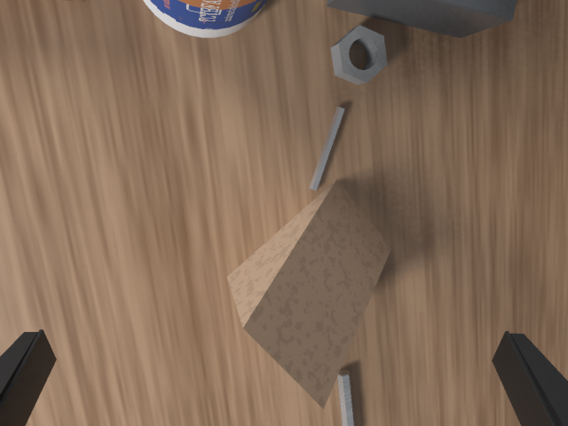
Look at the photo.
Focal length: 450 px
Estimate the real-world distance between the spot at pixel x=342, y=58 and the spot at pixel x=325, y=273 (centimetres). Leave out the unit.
8
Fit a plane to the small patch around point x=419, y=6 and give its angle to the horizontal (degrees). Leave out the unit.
90
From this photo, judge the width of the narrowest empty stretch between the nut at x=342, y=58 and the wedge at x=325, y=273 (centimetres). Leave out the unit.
4
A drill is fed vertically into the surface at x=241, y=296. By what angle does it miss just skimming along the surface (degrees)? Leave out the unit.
0
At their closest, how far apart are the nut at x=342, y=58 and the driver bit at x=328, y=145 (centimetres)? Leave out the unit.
1
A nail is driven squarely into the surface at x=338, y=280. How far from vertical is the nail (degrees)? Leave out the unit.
39
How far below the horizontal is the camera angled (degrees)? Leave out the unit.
74
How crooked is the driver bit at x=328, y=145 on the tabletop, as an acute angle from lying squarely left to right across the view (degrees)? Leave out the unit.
71
